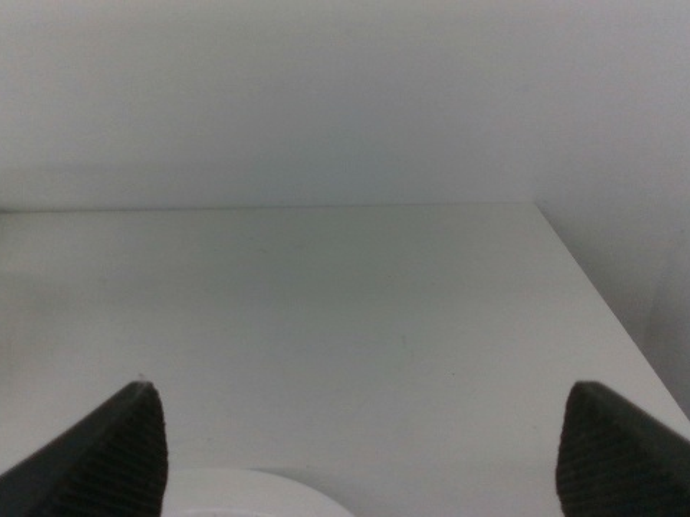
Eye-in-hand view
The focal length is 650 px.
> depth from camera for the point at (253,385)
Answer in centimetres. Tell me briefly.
39.6 cm or so.
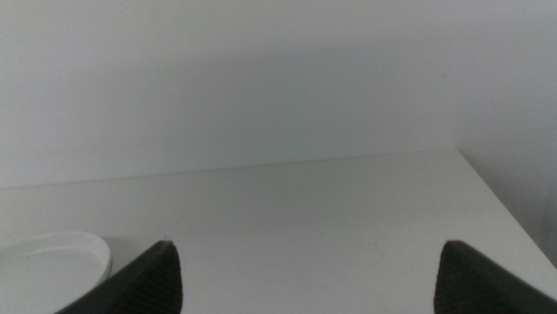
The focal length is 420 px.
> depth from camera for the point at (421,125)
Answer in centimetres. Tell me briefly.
62.0 cm or so.
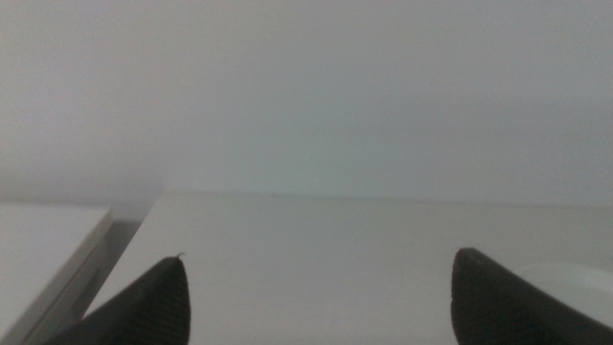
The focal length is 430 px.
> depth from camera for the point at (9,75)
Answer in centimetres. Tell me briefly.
58.5 cm or so.
